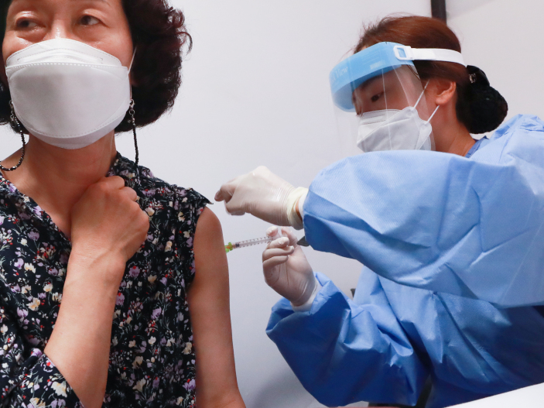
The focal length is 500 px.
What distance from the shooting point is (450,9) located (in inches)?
88.3

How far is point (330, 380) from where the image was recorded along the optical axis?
1.23m

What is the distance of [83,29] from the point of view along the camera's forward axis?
89 cm

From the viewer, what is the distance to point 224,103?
60.5 inches

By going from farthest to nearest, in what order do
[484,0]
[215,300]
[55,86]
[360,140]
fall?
1. [484,0]
2. [360,140]
3. [215,300]
4. [55,86]

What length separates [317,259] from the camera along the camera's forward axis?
1.69 meters

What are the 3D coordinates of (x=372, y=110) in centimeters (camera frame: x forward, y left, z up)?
(128, -24, 23)

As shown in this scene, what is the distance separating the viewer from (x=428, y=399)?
4.08 feet

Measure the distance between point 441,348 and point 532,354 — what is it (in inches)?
6.6

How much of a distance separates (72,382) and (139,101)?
2.22 ft

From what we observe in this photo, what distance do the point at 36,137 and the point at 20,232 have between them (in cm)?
19

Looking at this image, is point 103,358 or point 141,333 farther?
point 141,333

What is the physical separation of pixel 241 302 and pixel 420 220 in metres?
0.79

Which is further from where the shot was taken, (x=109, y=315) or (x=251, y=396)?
(x=251, y=396)

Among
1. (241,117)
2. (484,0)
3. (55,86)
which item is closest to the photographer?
(55,86)

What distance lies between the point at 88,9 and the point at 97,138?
0.23 metres

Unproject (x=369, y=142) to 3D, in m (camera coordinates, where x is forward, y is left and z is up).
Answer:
(1.29, -0.23, 0.15)

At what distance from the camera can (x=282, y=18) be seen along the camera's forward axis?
1711 millimetres

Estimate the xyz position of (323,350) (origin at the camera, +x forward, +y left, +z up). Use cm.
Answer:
(120, -12, -35)

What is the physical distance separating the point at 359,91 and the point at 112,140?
0.62 metres

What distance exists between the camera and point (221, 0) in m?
1.57

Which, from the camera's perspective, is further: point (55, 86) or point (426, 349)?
point (426, 349)

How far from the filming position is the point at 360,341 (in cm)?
119
